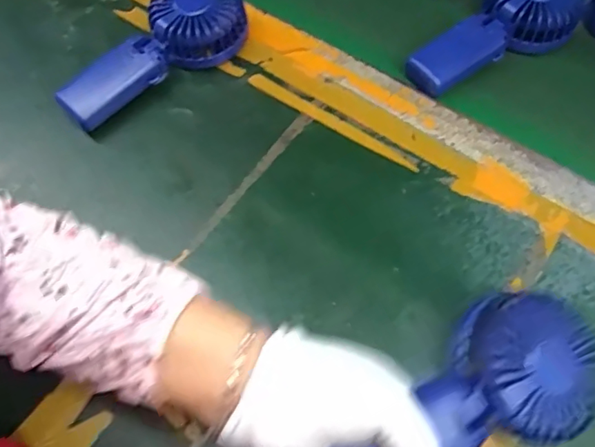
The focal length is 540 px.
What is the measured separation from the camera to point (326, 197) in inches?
17.11

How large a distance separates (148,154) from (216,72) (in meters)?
0.097

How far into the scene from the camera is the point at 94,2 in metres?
0.517

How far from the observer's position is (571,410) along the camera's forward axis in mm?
326

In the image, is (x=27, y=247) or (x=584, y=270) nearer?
(x=27, y=247)

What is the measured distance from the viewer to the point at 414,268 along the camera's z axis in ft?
1.343

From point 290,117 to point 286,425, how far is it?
0.856 feet

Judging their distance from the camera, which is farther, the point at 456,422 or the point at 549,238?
the point at 549,238

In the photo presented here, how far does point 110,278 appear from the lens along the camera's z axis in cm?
31.9

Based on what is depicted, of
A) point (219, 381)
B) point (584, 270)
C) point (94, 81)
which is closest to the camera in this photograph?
point (219, 381)

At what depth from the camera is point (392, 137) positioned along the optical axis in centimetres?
45.4

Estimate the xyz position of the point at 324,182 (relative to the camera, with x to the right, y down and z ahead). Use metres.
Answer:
(0.022, -0.034, 0.440)

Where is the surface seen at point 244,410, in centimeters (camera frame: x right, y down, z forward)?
(-2.7, 9.5, 29.5)

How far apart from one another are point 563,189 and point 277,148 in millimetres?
233

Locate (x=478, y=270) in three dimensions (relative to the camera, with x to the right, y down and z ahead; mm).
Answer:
(133, 33, 406)

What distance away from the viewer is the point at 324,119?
18.24 inches

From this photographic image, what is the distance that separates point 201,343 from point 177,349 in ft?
0.045

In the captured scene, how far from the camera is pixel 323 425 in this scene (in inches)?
11.47

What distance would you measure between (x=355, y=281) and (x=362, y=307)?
0.020m

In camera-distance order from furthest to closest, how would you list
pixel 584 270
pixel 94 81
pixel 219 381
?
pixel 94 81, pixel 584 270, pixel 219 381

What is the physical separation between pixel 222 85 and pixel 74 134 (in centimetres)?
13.2

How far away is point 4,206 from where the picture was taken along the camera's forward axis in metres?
0.340

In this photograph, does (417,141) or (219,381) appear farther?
(417,141)
